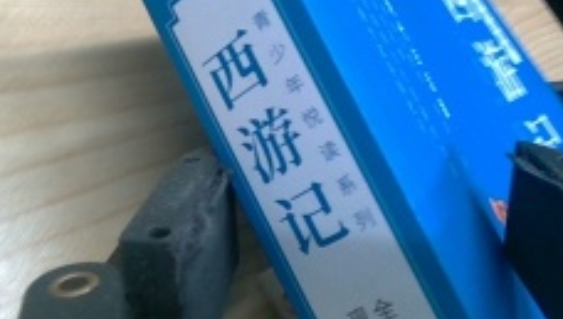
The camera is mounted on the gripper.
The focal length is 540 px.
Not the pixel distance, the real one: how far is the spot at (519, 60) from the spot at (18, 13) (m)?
Approx. 0.166m.

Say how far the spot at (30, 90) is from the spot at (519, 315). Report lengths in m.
Approx. 0.113m.

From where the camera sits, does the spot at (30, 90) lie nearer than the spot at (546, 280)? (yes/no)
No.

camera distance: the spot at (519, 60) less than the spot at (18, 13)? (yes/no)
No.

